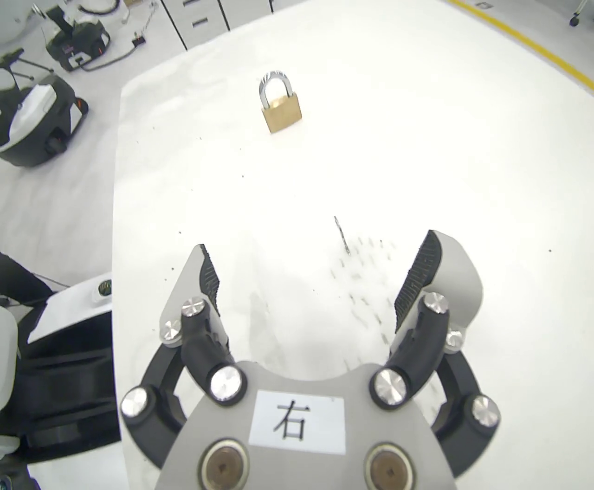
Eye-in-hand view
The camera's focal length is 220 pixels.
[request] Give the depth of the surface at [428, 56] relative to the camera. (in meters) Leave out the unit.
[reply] 0.280
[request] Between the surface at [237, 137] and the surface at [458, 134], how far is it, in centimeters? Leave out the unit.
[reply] 25.5
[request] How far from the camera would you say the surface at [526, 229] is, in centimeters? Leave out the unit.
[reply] 16.9
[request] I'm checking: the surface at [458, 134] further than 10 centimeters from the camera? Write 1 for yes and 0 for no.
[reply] 1
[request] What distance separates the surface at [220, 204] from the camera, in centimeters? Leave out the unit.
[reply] 24.7
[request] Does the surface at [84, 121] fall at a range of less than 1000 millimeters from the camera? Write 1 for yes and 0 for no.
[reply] 0
